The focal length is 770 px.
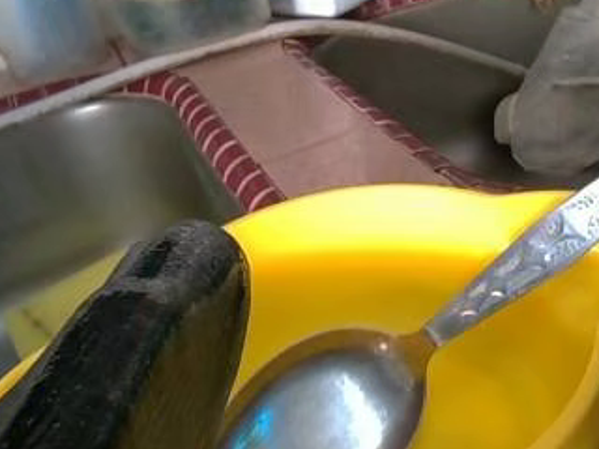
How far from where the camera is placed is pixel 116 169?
1.724 feet

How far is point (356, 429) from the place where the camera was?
17.0 cm

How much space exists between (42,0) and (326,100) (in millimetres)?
209

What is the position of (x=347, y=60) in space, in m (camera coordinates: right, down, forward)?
(0.034, -0.117, 0.539)

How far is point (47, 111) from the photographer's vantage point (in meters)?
0.497

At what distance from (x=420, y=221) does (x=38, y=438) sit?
0.511 ft

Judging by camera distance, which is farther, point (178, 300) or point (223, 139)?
point (223, 139)

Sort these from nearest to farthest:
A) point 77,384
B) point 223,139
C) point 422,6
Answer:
point 77,384, point 223,139, point 422,6

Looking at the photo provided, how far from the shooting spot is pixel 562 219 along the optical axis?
0.172 metres

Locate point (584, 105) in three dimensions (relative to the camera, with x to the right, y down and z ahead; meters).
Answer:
(0.209, -0.088, 0.532)

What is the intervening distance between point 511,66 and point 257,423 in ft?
1.595

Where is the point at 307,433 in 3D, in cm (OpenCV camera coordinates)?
(0.2, 4.7, 17.1)

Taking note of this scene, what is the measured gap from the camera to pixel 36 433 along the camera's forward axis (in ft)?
0.213

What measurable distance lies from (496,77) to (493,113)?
0.030 meters

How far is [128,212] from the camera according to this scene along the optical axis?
0.544 metres

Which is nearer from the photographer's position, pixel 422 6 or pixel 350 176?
pixel 350 176

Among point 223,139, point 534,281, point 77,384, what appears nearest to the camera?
point 77,384

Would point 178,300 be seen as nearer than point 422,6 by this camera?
Yes

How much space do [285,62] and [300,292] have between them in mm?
286

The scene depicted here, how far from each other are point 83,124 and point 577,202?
0.399 metres

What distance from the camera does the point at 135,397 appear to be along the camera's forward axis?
6.8cm

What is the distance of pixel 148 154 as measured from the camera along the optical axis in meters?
0.511

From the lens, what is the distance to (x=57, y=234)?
0.544m
